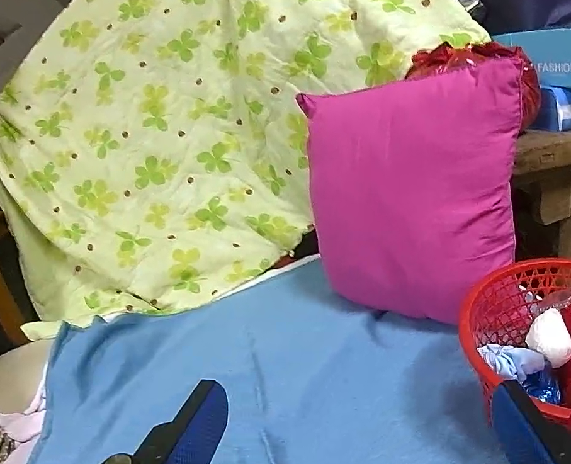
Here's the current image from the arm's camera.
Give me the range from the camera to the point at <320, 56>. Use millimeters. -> Looks like 770 millimeters.
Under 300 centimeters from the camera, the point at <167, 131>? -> Yes
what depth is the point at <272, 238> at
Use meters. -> Looks like 1.064 meters.
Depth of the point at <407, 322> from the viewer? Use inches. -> Somewhere near 22.7 inches.
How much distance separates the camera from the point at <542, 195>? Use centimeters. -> The point at <542, 195> sits about 51.8 centimeters away.
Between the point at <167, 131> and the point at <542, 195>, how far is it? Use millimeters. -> roughly 987 millimeters
